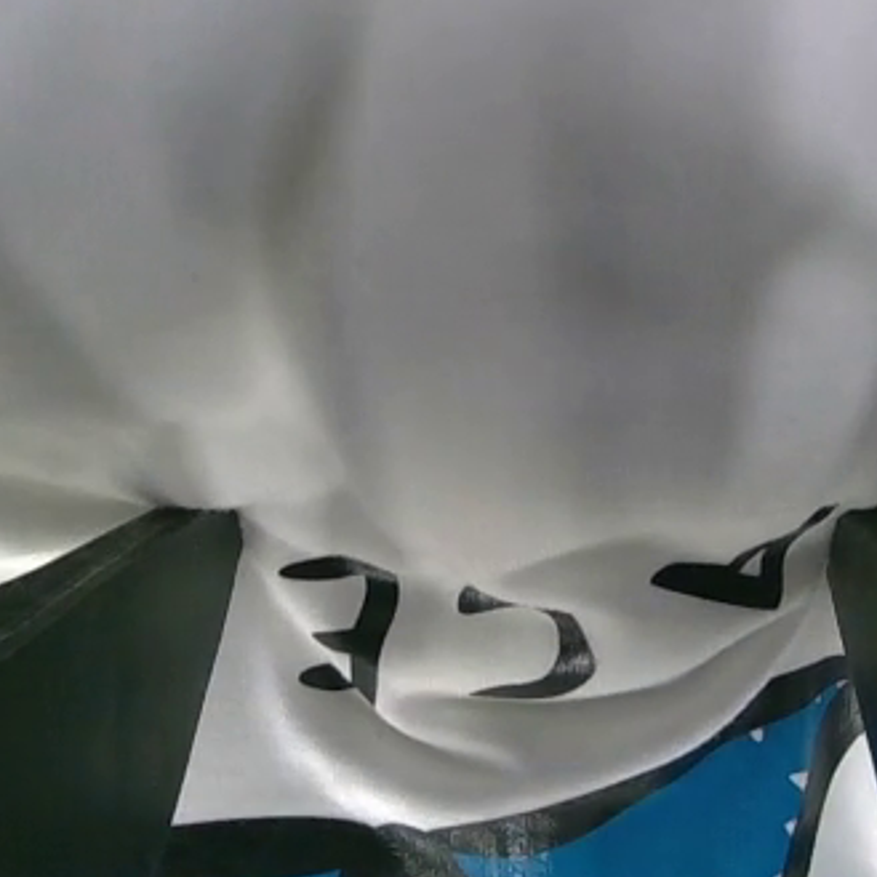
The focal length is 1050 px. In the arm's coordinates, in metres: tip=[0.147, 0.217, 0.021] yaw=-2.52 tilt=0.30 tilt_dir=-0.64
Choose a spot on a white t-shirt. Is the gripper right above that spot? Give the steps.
White t-shirt: at (505, 179)
Going straight down, the gripper lands at: (528, 524)
Gap right in the picture ≈ -0.002 m
Gap up in the picture ≈ 0.054 m
Picture right, in the arm's axes = (cos(yaw), sin(yaw)) = (cos(-2.52), sin(-2.52)) = (-0.813, -0.582)
Picture up, in the arm's axes = (-sin(yaw), cos(yaw)) = (0.582, -0.813)
Move = gap right × picture right + gap up × picture up = -0.002 × (-0.813, -0.582) + 0.054 × (0.582, -0.813) = (0.033, -0.043) m
Target = tip + move = (0.147, 0.217) + (0.033, -0.043) = (0.180, 0.174) m
Distance to move = √(0.033² + (-0.043)²) = 0.054 m
Lined up (within 0.02 m)? 0.054 ≥ 0.02, so no
